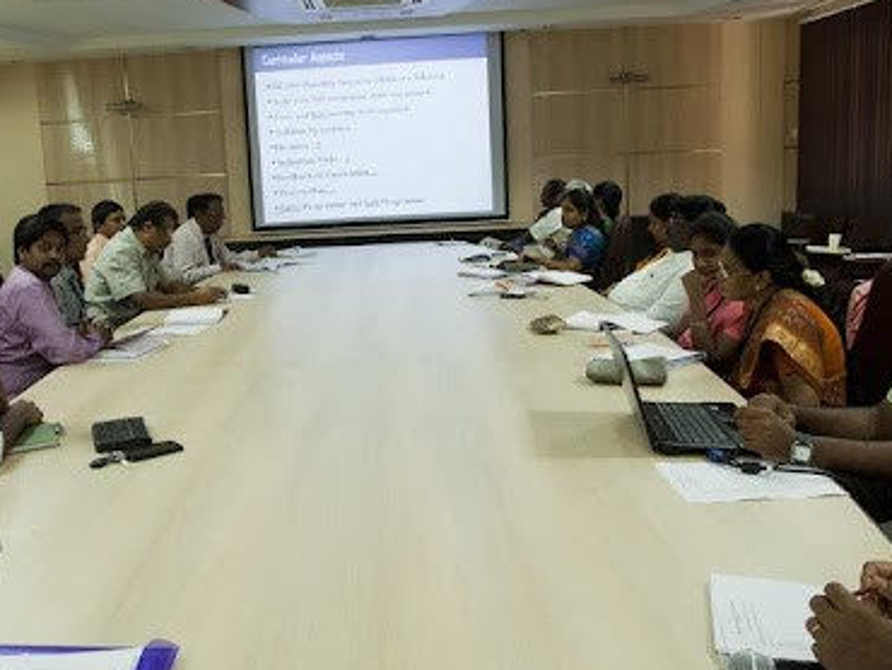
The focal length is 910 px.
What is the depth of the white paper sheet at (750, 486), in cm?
177.1
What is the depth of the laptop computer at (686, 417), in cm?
208.8
